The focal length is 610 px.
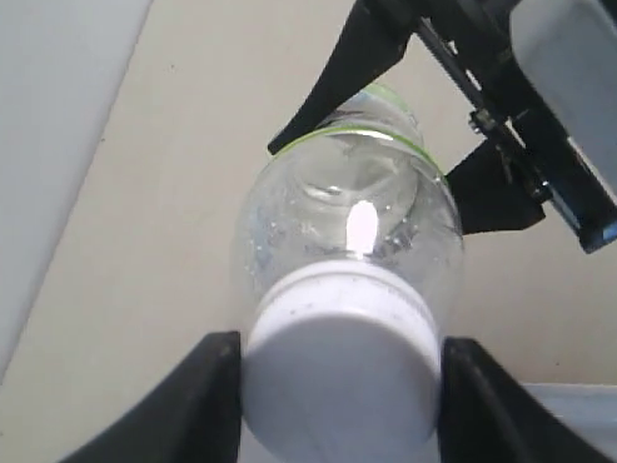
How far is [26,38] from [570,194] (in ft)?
0.90

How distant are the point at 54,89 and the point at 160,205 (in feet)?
0.28

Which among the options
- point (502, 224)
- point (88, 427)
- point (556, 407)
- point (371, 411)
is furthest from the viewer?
point (88, 427)

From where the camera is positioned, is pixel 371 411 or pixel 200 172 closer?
pixel 371 411

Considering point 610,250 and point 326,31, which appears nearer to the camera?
point 610,250

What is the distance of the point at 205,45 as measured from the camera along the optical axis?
1.264 ft

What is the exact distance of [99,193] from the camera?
1.254 ft

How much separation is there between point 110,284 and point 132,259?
0.73 inches

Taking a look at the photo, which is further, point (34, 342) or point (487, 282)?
point (34, 342)

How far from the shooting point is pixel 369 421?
8.5 centimetres

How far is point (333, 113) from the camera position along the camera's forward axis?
21.7cm

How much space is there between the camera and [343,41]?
8.10 inches

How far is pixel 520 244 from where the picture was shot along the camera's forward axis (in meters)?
0.31

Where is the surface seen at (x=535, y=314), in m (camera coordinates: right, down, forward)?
(0.111, 0.041, 0.298)

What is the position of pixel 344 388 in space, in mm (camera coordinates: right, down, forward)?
(6, 25, 99)

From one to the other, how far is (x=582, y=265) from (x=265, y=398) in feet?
0.76

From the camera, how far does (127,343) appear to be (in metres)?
0.35

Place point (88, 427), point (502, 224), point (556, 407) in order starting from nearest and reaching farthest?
point (502, 224), point (556, 407), point (88, 427)

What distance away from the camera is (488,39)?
18.8cm

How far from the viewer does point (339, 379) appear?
3.89 inches

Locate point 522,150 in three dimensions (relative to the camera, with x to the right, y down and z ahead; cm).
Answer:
(7.0, -2.7, 19.9)

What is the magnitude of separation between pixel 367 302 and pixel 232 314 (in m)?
0.24

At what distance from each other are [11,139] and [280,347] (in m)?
0.28
